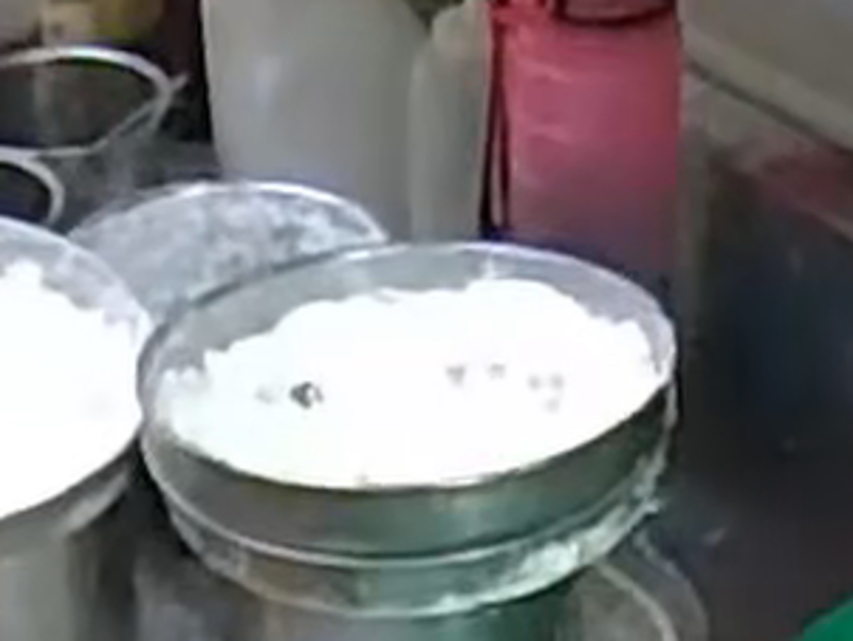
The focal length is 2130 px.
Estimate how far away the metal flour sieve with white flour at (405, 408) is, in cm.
84.0
